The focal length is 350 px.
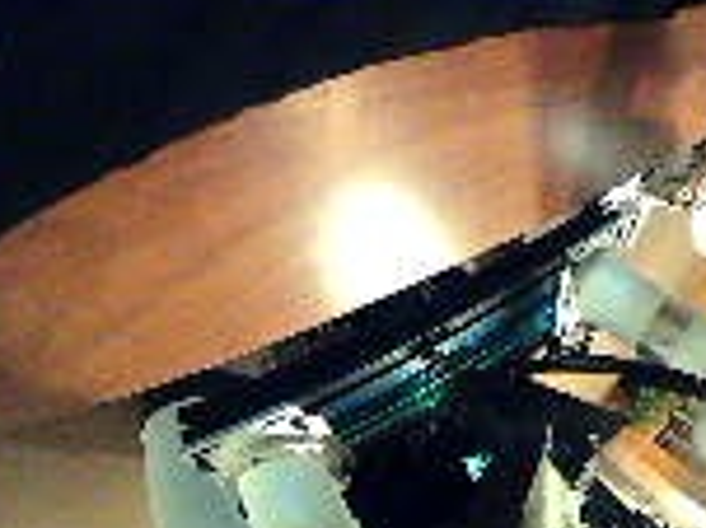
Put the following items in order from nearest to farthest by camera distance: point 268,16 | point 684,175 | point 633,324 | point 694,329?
1. point 268,16
2. point 694,329
3. point 633,324
4. point 684,175

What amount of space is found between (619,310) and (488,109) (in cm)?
34.5

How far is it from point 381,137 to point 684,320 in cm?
40.7

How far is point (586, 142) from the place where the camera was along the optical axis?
0.730ft

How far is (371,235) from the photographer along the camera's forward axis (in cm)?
20.1

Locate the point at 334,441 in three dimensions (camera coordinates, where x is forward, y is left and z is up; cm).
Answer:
(37.7, 2.9, -18.9)

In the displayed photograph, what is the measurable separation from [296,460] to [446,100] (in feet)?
1.130

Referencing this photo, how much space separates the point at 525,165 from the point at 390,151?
4.14 inches

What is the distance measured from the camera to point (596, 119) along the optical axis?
8.41 inches

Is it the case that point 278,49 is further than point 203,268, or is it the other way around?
point 203,268

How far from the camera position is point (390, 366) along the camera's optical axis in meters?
0.363

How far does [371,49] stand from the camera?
120 mm

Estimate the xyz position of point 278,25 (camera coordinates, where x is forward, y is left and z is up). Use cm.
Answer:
(10.6, 3.1, 7.8)

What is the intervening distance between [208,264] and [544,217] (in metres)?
0.235

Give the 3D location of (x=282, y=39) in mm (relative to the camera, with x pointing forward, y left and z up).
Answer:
(109, 29, 74)

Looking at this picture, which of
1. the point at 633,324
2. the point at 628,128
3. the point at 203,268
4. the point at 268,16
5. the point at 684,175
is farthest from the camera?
the point at 684,175

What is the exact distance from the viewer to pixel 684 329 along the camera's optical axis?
290 mm

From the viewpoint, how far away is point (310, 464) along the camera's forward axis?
34.9 centimetres

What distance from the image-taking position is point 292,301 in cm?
20.6

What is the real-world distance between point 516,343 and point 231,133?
0.434 meters

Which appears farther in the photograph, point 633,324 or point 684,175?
point 684,175

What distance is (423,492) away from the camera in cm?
45.2

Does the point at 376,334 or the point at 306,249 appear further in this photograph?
the point at 376,334
